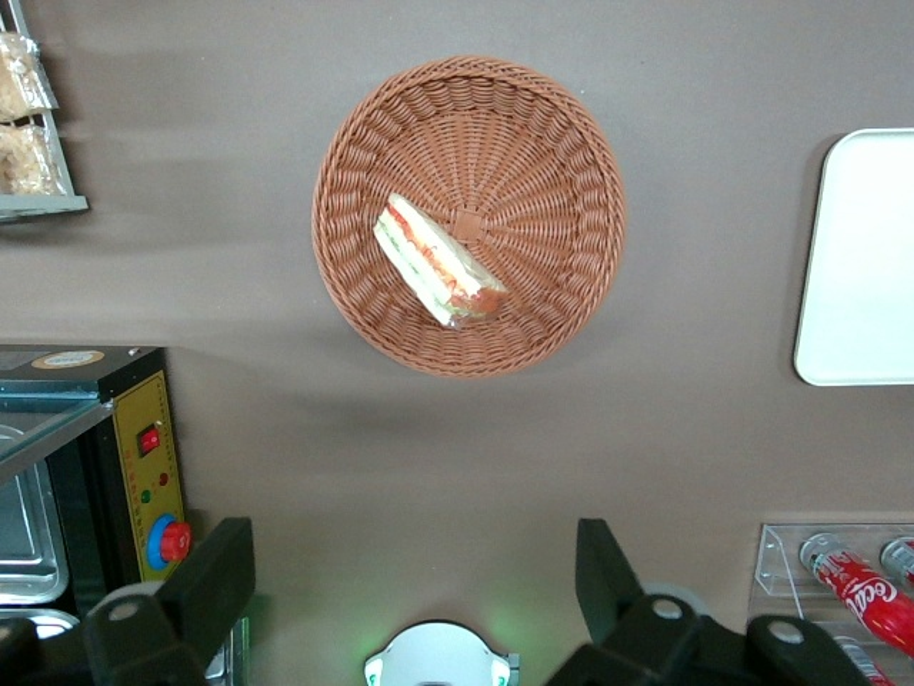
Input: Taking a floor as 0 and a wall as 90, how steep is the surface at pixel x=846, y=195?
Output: 1°.
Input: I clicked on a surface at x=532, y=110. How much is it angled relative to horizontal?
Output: 61°.
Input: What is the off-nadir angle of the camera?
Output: 15°.
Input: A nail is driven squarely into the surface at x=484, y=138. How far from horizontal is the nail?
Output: 87°.
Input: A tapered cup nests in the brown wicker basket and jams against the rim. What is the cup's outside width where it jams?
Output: 27.5 centimeters.
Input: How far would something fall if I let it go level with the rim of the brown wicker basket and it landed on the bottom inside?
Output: 4.3 centimeters.
